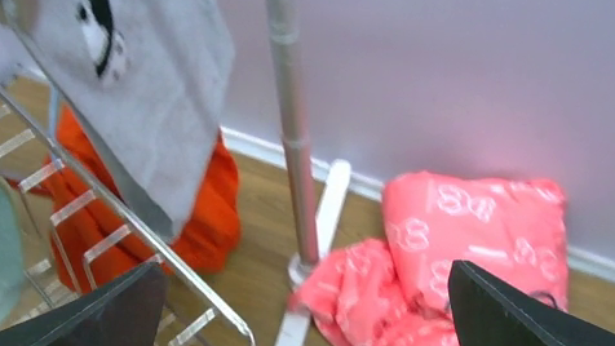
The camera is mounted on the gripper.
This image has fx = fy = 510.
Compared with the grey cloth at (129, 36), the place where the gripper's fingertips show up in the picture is lower.
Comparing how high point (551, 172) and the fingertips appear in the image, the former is higher.
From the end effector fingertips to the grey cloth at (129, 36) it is 300 mm.
